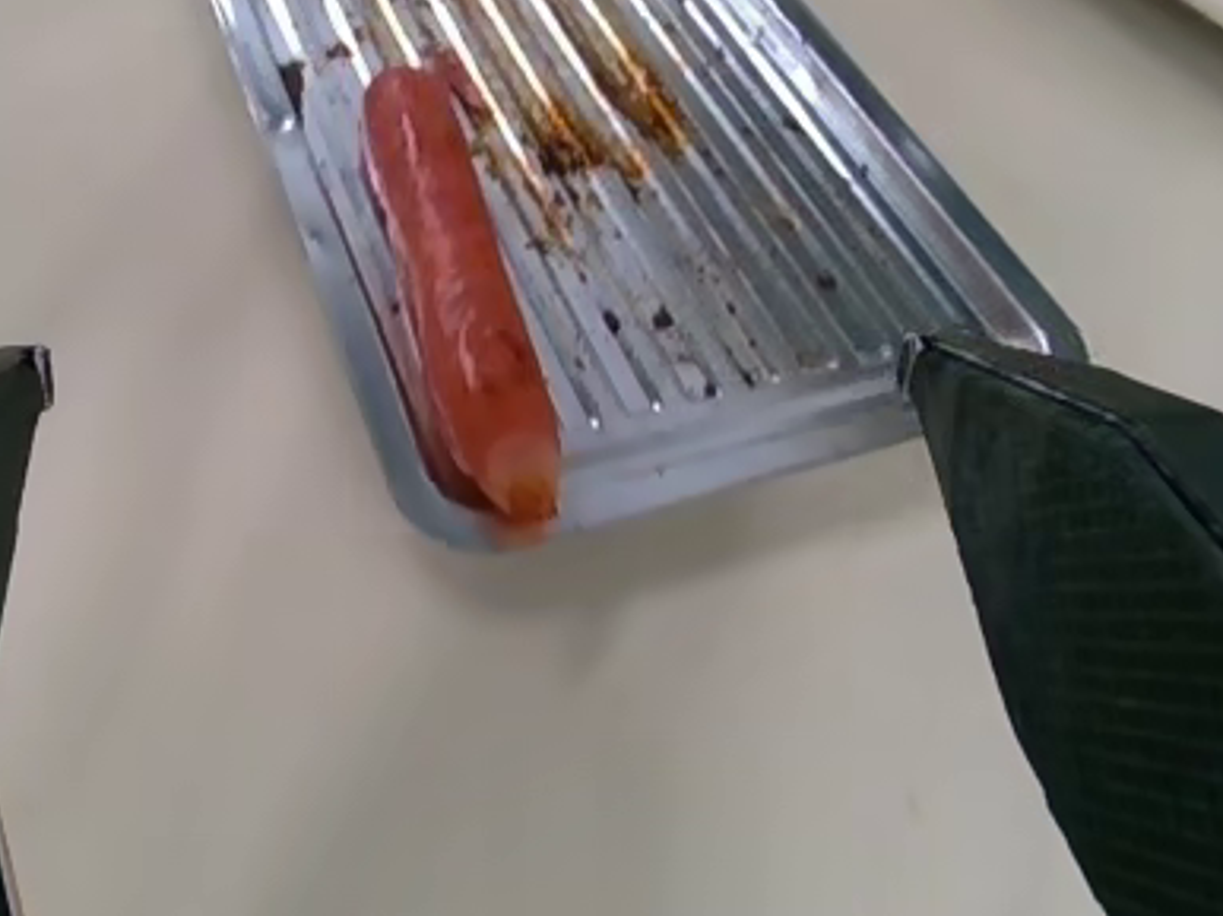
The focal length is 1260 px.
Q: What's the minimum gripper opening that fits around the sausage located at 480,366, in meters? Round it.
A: 0.02 meters
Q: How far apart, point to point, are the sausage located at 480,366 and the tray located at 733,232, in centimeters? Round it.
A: 8 centimeters
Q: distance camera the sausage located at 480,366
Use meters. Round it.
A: 0.21 meters
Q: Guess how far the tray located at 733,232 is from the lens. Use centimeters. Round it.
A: 26 centimeters
